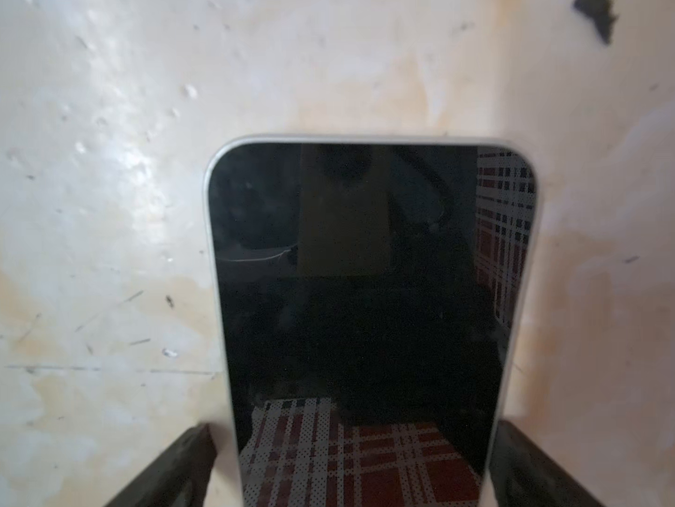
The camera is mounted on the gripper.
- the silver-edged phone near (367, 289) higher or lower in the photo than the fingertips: higher
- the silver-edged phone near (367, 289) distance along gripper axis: 0.8cm
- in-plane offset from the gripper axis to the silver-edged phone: 0.5cm right and 4.8cm up
